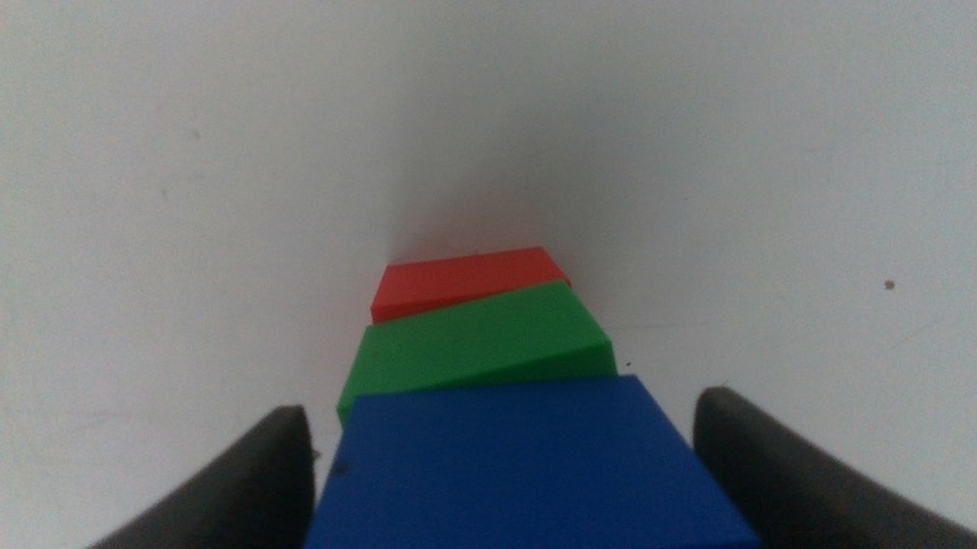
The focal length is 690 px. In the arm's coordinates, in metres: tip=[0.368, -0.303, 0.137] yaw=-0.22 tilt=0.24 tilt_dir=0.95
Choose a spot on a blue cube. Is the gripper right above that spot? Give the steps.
Blue cube: pixel (519, 467)
Spot straight below the gripper: (517, 443)
Gap right in the picture ~ -0.002 m
Gap up in the picture ~ 0.005 m, after correcting for the viewing angle (in raw pixels, the point is below the landing spot)
Picture right, in the arm's axes = (cos(yaw), sin(yaw)) = (cos(-0.22), sin(-0.22)) = (0.976, -0.218)
Picture up, in the arm's axes = (-sin(yaw), cos(yaw)) = (0.218, 0.976)
Move = gap right * picture right + gap up * picture up = -0.002 * (0.976, -0.218) + 0.005 * (0.218, 0.976) = (-0.001, 0.005) m
Target = tip + move = (0.368, -0.303) + (-0.001, 0.005) = (0.367, -0.298) m
Length of the move = sqrt((-0.001)**2 + 0.005**2) = 0.005 m
Lined up (within 0.02 m)? 0.005 < 0.02, so yes
